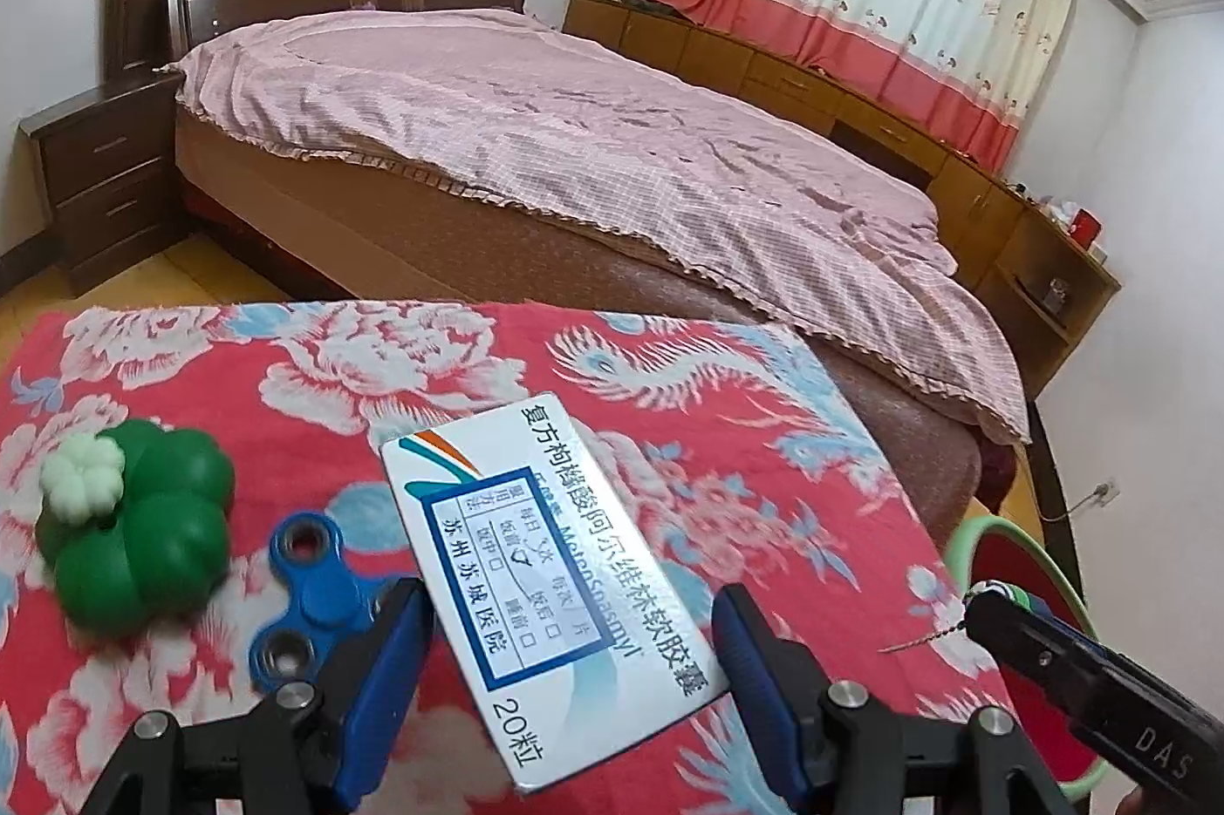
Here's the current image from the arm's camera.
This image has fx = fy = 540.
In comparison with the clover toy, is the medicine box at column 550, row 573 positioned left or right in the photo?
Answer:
Right.
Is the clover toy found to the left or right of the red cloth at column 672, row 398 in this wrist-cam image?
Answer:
Left.
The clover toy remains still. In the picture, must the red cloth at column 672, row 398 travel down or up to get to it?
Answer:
Down.
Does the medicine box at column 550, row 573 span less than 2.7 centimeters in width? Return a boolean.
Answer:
False
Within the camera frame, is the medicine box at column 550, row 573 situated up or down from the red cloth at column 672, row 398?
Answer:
Down.
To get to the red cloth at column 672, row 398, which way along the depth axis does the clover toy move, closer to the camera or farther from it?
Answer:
Farther.
